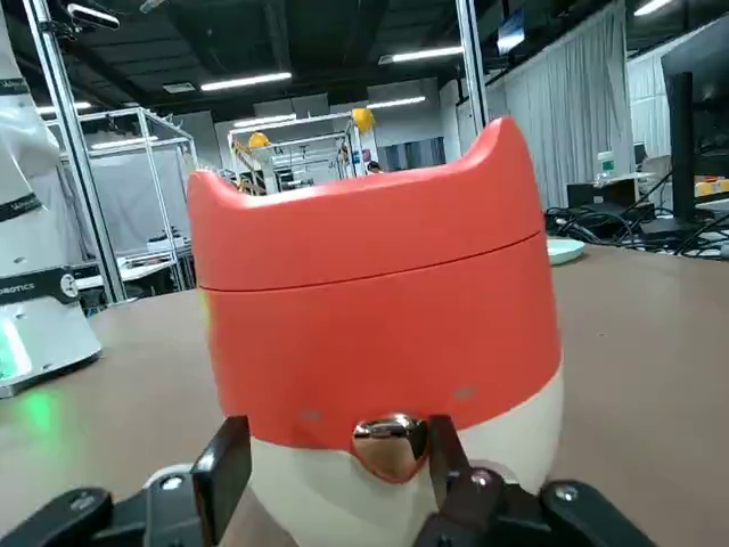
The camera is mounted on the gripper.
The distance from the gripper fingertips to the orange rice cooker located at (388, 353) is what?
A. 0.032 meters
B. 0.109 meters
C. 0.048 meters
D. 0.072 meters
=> A
